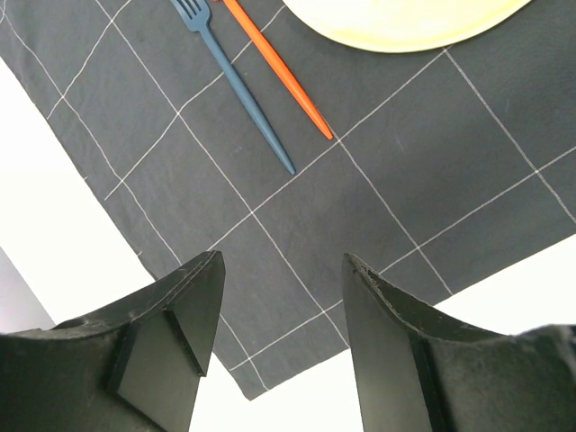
Sideways adjustment for the slim orange utensil near (x=271, y=56) in cm? Number only. Count right as positive. Answer: -1.2
How far must you still advance to be level with the slim orange utensil near (x=271, y=56) in cm? Number only. Answer: 16.6
